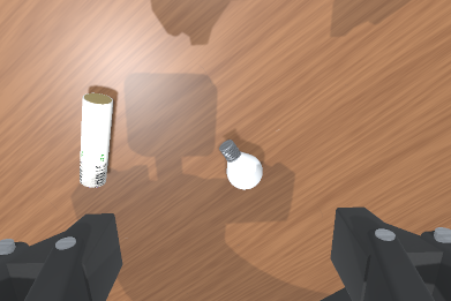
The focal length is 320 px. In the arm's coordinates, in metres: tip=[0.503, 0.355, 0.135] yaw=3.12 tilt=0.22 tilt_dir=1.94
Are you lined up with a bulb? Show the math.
Bulb: pixel (241, 166)
Going straight down, the gripper lands at: (205, 89)
Offset right in the image ≈ 0.022 m
Offset up in the image ≈ -0.050 m
Image right, in the arm's axes = (cos(yaw), sin(yaw)) = (cos(3.12), sin(3.12)) = (-1.000, 0.022)
Image up, in the arm's axes = (-sin(yaw), cos(yaw)) = (-0.022, -1.000)
Move = offset right × image right + offset up × image up = 0.022 × (-1.000, 0.022) + (-0.050) × (-0.022, -1.000) = (-0.021, 0.050) m
New position = tip + move = (0.503, 0.355) + (-0.021, 0.050) = (0.482, 0.405) m
Distance to move = √((-0.021)² + 0.050²) = 0.054 m
Lined up (within 0.02 m)? 0.054 ≥ 0.02, so no
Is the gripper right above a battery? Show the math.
Battery: pixel (95, 138)
Going straight down, the gripper lands at: (205, 89)
Offset right in the image ≈ -0.075 m
Offset up in the image ≈ -0.024 m
Image right, in the arm's axes = (cos(yaw), sin(yaw)) = (cos(3.12), sin(3.12)) = (-1.000, 0.022)
Image up, in the arm's axes = (-sin(yaw), cos(yaw)) = (-0.022, -1.000)
Move = offset right × image right + offset up × image up = -0.075 × (-1.000, 0.022) + (-0.024) × (-0.022, -1.000) = (0.076, 0.022) m
New position = tip + move = (0.503, 0.355) + (0.076, 0.022) = (0.579, 0.377) m
Distance to move = √(0.076² + 0.022²) = 0.079 m
Lined up (within 0.02 m)? 0.079 ≥ 0.02, so no
